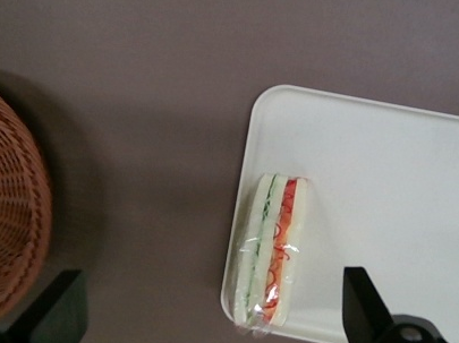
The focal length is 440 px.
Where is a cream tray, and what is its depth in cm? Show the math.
Position in the image: (449, 203)
Endpoints: (413, 314), (448, 116)
Size in pixels = sqrt((448 - 413)^2 + (314 - 116)^2) = 201 px
True size ≈ 21.0 cm
Distance = focal length * true size / size in pixels = 440 * 21.0 / 201 = 46.0 cm
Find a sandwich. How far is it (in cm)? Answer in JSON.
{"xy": [273, 247], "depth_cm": 42.6}
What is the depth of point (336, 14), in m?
0.43
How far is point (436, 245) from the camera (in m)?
0.45
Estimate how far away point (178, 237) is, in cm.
47.4
